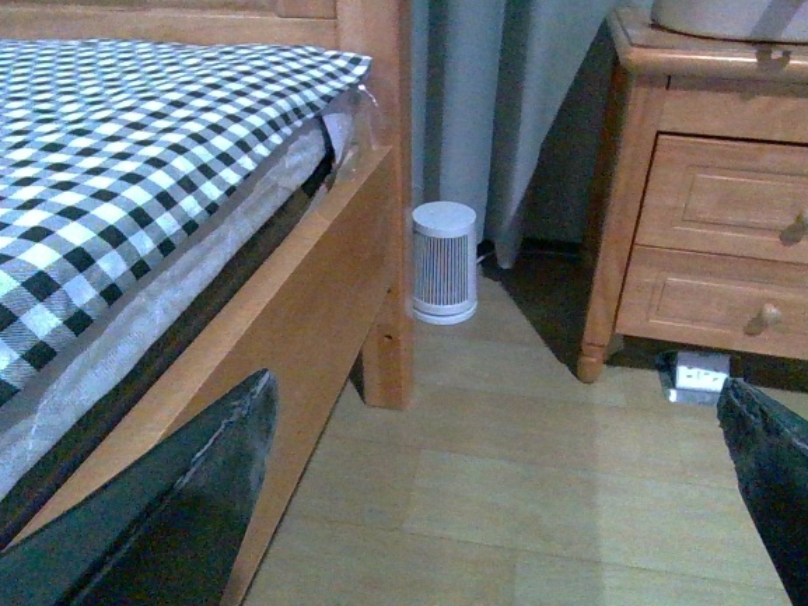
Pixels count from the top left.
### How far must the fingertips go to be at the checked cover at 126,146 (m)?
The distance separating the checked cover at 126,146 from the fingertips is 0.275 m.

